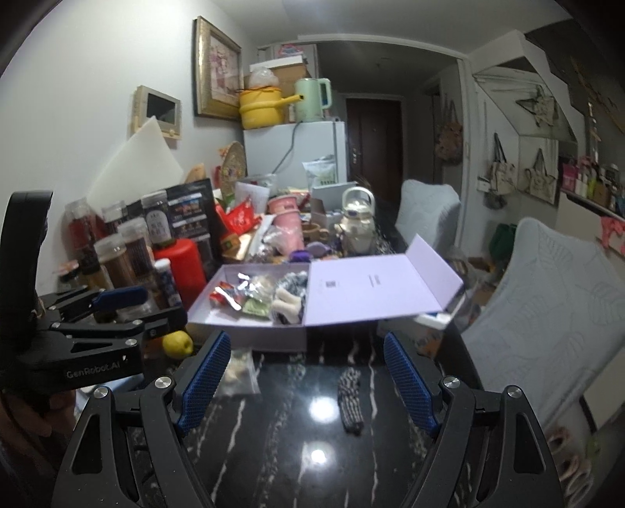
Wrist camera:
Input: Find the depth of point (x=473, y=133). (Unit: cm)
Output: 139 centimeters
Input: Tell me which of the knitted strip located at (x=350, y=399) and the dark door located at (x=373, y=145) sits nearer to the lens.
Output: the knitted strip
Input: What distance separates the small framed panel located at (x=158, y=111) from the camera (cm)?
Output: 52 centimeters
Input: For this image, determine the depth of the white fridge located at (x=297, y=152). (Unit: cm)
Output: 109 centimeters
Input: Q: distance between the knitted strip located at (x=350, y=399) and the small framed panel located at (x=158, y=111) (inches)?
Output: 34 inches
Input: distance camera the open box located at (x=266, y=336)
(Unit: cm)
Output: 38 centimeters
